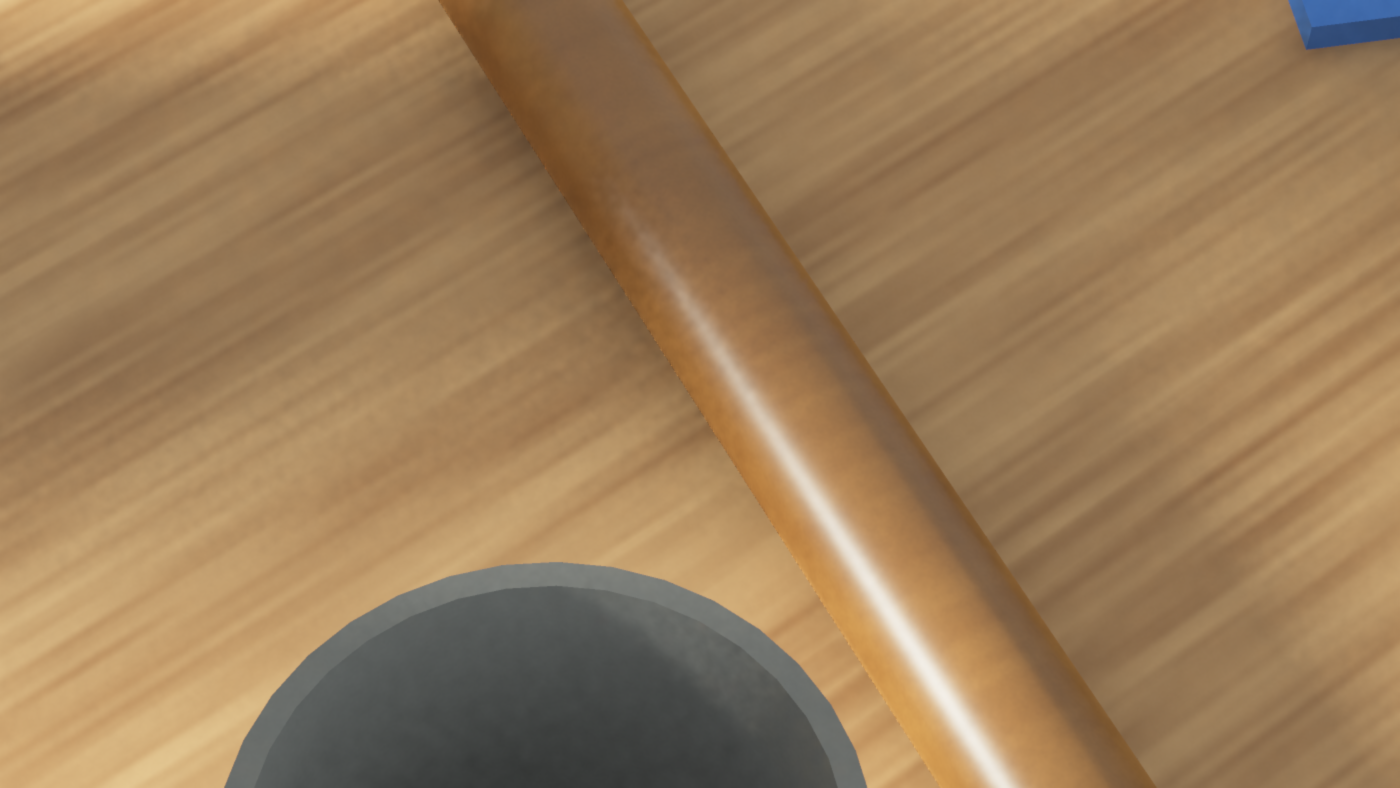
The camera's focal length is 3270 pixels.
Operator: Now find how far point (1281, 418) is from point (423, 579). Give it in inches. Answer in JSON.
Robot: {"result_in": 5.2}
Operator: Please tell me the depth of point (578, 623) as seen from the camera. Give it in inches. Answer in JSON.
Robot: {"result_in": 14.0}
Operator: how far away is point (409, 442) from point (99, 532)
Give it in inches. Answer in JSON.
Robot: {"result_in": 1.9}
Operator: What is the true 3D distance from point (836, 603) to point (578, 623) in inches? Answer in JSON.
Robot: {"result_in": 4.4}
Operator: What is the distance between the camera and point (99, 532) in inches? Answer in JSON.
Robot: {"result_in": 19.2}
Operator: Estimate the camera's range to point (836, 603). Give it in inches. Answer in JSON.
Robot: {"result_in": 18.3}
Operator: what depth is point (409, 442) at
Give it in inches. Answer in JSON.
Robot: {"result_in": 19.5}
